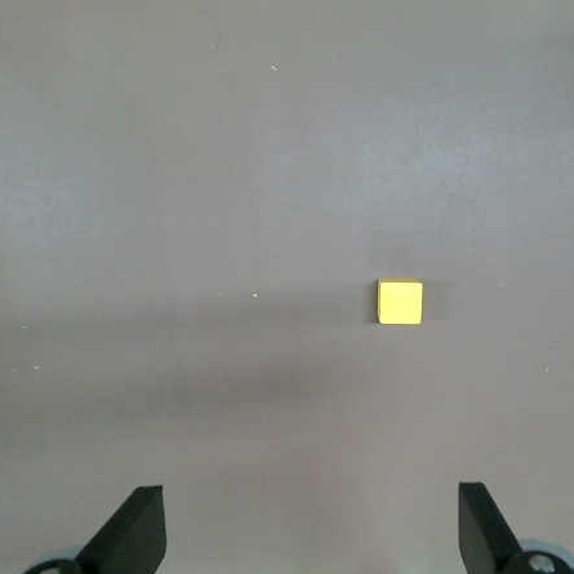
**Question:** What is the two-direction offset between the gripper axis and the yellow block at pixel (x=400, y=296)?
**Answer:** You'd go 81 mm right and 28 mm up.

**Question:** How far forward is the yellow block at pixel (x=400, y=296), measured from the fingertips along where the gripper points?
**Answer:** Something like 441 mm.

